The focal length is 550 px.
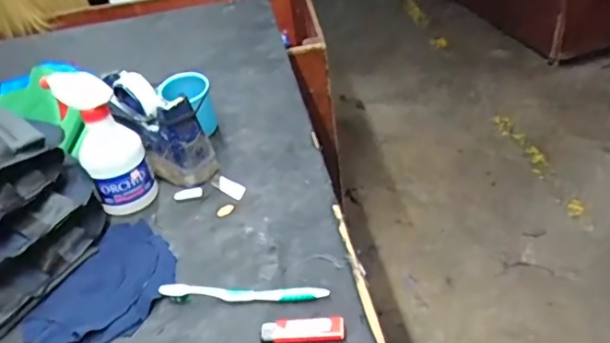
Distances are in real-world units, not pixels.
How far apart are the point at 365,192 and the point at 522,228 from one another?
0.533 metres

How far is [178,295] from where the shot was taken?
0.592 meters

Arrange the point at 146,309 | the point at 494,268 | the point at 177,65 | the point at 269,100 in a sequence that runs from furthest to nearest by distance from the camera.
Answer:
the point at 494,268
the point at 177,65
the point at 269,100
the point at 146,309

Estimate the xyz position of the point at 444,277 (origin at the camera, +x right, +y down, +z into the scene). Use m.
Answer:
(0.406, 0.309, 1.600)

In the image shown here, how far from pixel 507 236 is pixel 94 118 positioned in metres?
1.348

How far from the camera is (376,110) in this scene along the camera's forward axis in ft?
7.754

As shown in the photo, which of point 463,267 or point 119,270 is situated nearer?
point 119,270

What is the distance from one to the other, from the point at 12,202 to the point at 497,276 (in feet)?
4.409

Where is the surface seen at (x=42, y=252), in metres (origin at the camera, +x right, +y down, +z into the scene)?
(-0.300, 0.092, 0.631)

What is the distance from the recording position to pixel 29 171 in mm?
625

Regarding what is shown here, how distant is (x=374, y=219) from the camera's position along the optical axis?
71.70 inches

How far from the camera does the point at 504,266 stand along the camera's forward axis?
160.3 centimetres

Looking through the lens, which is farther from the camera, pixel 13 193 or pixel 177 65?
pixel 177 65

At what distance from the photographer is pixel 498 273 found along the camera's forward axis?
159.0cm

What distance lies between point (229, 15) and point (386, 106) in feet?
4.128

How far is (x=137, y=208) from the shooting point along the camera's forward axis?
72.6 cm

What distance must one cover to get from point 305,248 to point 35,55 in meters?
0.901

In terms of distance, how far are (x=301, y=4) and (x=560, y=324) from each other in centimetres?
123.4

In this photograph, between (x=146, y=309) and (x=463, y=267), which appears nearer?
(x=146, y=309)

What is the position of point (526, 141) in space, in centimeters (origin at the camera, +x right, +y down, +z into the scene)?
(85.6, -11.6, 212.1)

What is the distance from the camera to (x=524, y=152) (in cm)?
205.4

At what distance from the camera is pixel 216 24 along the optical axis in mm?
1138

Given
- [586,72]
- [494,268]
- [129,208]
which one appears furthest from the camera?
[586,72]
